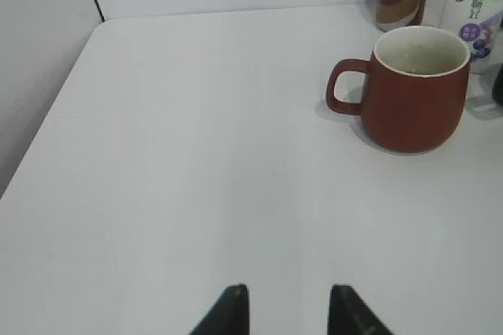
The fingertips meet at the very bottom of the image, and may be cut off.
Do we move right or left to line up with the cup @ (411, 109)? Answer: right
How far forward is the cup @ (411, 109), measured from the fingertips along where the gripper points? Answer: Around 0.268 m to go.
